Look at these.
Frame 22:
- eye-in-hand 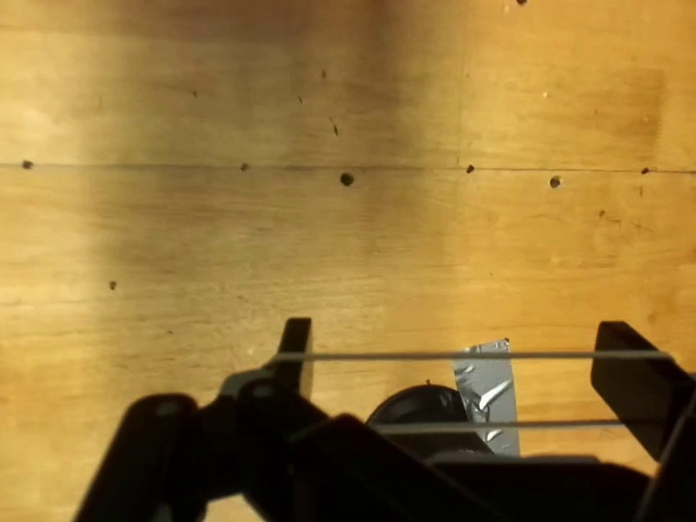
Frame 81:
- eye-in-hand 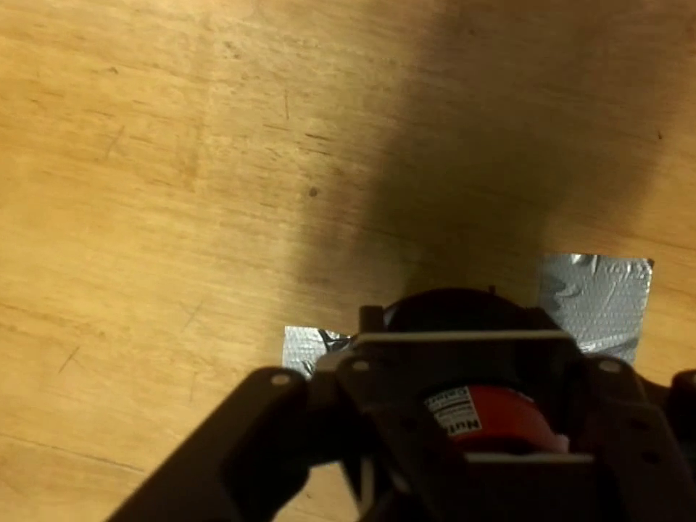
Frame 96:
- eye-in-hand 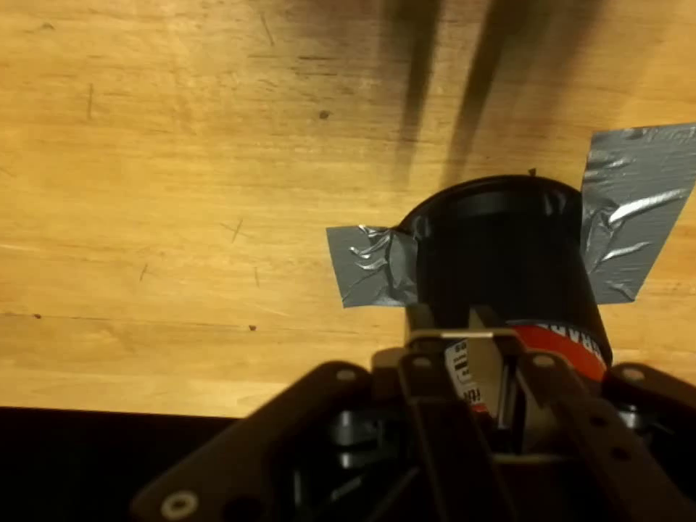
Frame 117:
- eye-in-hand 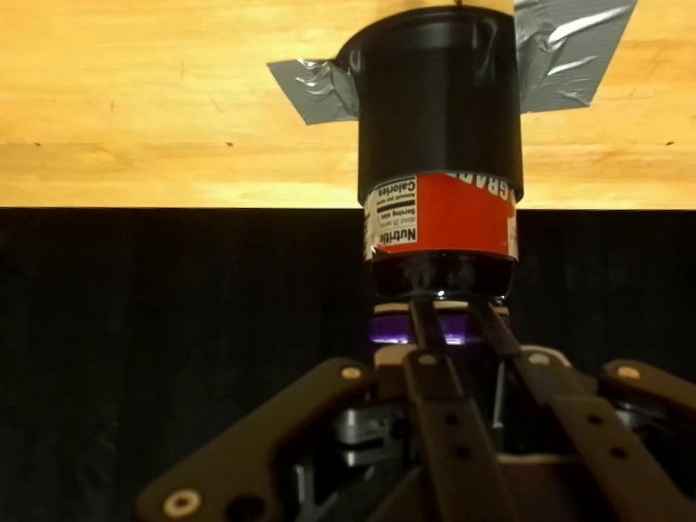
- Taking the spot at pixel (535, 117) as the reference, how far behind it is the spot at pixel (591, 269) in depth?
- 365 mm
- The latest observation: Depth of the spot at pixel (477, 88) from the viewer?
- 235 mm
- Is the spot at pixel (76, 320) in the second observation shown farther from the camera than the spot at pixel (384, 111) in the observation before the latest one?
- yep
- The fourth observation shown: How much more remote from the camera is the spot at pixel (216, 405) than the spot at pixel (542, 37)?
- 459 mm
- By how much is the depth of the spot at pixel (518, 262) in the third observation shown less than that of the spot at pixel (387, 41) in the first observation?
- 125 mm
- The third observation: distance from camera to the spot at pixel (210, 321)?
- 337 mm
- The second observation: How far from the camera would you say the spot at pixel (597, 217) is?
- 233 mm
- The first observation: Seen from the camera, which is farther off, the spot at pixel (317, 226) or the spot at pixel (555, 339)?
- the spot at pixel (555, 339)
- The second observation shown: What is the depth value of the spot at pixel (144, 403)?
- 264 mm
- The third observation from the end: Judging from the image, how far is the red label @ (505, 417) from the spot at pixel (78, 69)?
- 217 mm
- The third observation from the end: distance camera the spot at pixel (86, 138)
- 235 mm
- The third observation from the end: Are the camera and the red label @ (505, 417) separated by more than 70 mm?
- yep
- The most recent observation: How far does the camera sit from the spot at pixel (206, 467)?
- 91 mm
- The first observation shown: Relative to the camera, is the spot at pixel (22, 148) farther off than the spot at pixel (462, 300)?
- nope
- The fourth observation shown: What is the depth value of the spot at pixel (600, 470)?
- 83 mm
